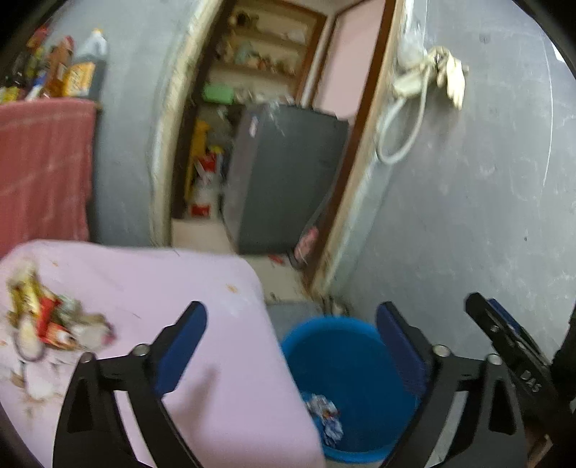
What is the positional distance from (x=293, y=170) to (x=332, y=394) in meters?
0.983

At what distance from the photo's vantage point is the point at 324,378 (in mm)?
432

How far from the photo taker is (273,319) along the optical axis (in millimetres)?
888

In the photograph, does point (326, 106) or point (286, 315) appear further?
point (326, 106)

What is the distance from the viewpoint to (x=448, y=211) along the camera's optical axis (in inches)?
22.49

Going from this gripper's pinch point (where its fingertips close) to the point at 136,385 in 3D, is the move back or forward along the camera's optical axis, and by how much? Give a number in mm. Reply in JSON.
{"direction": "back", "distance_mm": 84}

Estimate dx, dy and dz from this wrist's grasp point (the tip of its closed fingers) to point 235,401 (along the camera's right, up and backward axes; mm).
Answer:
(-42, -90, -7)

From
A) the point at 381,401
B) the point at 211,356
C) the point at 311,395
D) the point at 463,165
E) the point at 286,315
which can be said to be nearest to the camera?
the point at 211,356

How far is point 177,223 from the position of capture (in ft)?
4.510

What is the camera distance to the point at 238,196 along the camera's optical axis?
46.45 inches

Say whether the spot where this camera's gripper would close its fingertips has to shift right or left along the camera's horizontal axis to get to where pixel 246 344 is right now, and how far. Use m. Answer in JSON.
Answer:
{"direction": "left", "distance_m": 0.041}

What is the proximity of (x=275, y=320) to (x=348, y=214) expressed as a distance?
0.533 metres

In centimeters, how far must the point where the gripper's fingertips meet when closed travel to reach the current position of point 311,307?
92.5

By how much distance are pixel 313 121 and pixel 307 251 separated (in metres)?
0.699

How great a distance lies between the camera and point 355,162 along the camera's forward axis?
2.653 feet

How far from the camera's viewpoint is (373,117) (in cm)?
70.8

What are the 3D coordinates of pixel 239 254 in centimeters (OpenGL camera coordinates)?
(-28.3, -6.6, -123.3)

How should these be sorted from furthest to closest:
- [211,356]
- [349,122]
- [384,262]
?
[349,122], [384,262], [211,356]

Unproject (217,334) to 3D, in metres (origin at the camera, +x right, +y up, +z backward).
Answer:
(-0.069, -0.088, -0.193)

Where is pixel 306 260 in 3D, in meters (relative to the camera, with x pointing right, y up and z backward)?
(0.095, -0.097, -1.210)

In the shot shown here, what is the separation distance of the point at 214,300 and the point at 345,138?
1.141 meters

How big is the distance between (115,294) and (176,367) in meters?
0.190

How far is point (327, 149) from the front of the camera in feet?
3.583

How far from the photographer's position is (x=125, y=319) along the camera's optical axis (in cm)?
16.6

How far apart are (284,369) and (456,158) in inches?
29.61

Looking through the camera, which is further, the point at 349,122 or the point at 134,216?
the point at 349,122
